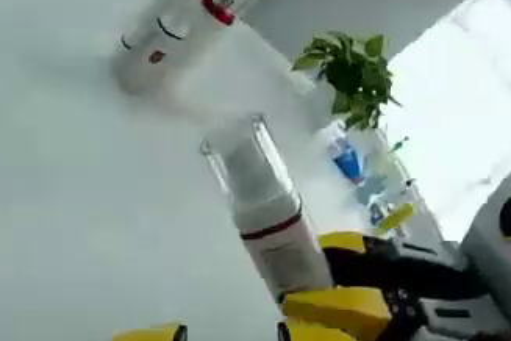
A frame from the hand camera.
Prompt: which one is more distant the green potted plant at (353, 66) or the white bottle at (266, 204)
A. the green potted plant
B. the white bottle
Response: A

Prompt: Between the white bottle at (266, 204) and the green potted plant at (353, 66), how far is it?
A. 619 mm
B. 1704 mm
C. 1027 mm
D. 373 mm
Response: C

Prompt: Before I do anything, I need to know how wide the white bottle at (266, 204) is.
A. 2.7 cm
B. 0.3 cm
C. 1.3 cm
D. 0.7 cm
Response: A

